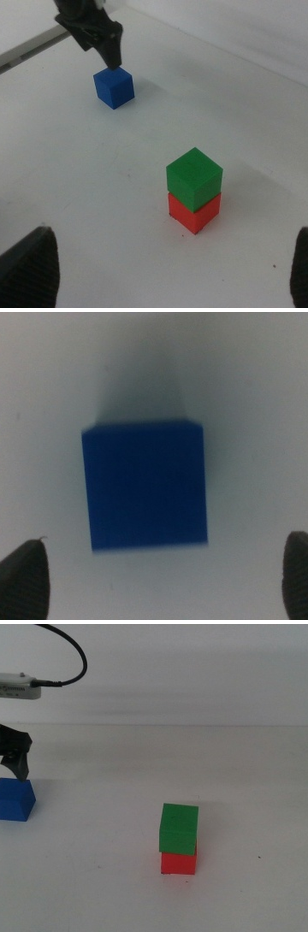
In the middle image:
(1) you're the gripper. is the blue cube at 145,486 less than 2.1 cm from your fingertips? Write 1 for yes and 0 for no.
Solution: 0
